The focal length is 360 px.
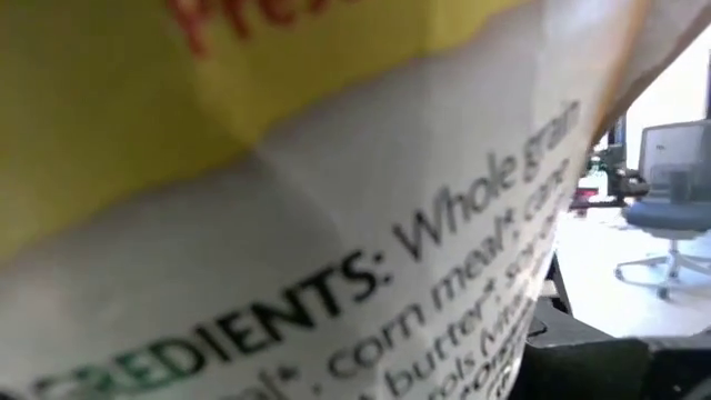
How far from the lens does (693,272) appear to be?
2733 mm

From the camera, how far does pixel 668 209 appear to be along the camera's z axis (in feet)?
8.874

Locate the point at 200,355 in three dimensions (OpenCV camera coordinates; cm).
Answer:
(-1.6, 1.5, 3.5)

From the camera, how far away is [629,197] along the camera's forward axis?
163.5 centimetres

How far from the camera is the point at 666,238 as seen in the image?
277.0 cm

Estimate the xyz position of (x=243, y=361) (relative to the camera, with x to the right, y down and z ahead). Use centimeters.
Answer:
(-1.2, 1.6, 3.6)

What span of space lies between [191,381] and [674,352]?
0.048 metres

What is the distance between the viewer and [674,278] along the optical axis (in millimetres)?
2712

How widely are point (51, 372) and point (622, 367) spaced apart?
5.9 cm

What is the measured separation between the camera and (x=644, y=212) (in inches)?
109.48

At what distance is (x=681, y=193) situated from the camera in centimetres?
271.0

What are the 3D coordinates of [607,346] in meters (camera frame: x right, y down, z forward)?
(0.028, 0.016, 0.040)

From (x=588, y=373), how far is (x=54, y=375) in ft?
0.193

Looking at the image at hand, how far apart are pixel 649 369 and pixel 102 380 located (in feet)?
0.180

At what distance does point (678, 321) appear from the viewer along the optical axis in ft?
7.191

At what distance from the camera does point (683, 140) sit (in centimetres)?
274.2
